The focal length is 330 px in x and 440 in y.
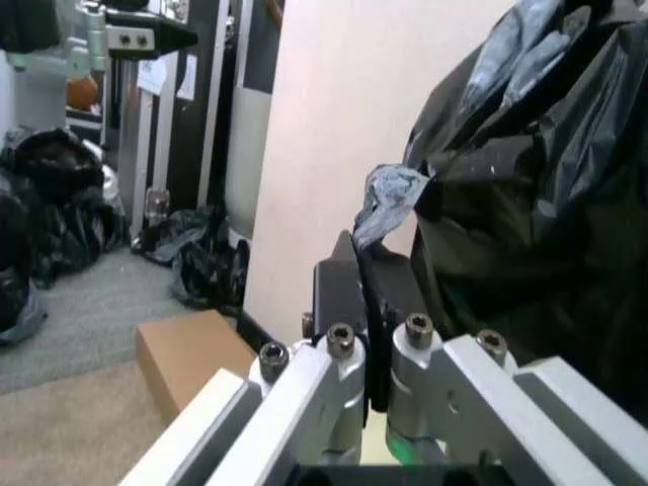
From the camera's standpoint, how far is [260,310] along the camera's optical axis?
2.733 ft

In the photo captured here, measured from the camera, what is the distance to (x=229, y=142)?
1244 mm

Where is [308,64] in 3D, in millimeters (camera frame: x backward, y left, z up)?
(-714, 27, 292)

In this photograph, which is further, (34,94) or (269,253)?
(34,94)

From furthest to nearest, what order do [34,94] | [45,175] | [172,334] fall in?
[34,94]
[45,175]
[172,334]

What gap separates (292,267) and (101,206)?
74.7 centimetres

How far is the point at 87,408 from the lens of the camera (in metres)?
0.552

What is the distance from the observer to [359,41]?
620mm

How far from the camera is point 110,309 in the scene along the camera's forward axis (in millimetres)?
807

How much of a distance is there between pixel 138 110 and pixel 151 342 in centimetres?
63.0

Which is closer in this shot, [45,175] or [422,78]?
[422,78]

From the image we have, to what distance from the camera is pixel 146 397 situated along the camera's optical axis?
1.999 feet

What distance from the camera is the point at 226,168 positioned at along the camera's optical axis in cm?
129.0

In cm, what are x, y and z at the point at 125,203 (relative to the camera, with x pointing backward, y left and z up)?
(-112.7, 67.4, 10.5)

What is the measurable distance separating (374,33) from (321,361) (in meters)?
0.614

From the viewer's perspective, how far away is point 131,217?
109.8 centimetres

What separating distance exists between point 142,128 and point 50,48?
3.099ft

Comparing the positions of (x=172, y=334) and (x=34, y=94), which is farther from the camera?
(x=34, y=94)

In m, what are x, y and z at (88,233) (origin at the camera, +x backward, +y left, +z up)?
(-1.010, 0.719, 0.023)

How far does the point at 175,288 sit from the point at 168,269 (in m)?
0.164

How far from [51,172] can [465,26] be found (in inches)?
44.68

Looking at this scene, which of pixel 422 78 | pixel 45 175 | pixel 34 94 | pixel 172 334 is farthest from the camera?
pixel 34 94

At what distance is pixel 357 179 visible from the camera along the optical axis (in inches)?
24.64
